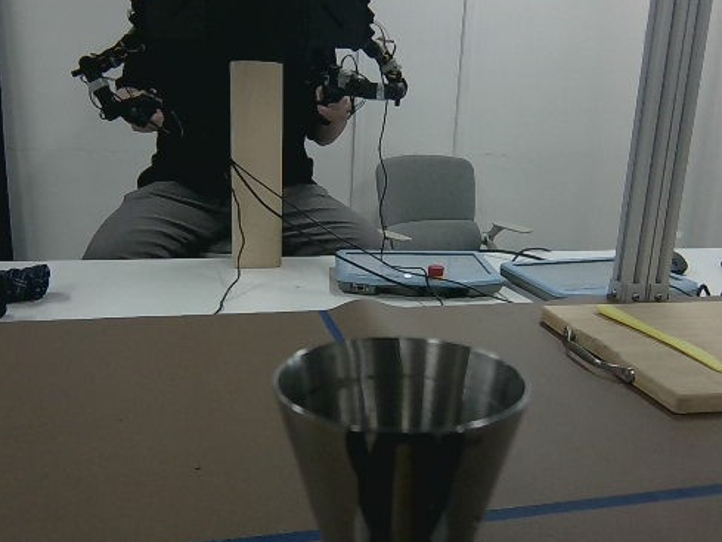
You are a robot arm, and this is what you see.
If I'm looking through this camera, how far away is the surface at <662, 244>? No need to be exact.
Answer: 83 centimeters
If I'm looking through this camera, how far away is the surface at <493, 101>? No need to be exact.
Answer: 279 centimeters
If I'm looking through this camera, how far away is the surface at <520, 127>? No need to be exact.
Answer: 285 centimeters
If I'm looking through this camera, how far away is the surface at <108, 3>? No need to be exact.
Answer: 230 centimeters
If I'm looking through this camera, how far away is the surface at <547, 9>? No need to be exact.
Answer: 274 centimeters
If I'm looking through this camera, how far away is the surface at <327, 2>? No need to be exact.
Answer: 126 centimeters
